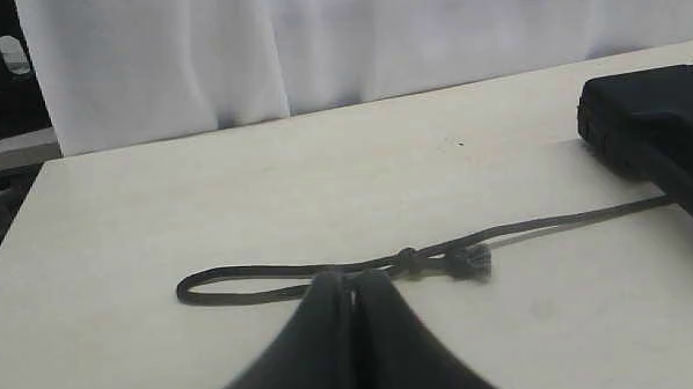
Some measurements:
* **gripper lateral delta to the case near [668, 125]:** 23.8 cm to the right
* **the case near [668, 125] approach depth from the gripper tips:** 32.3 cm
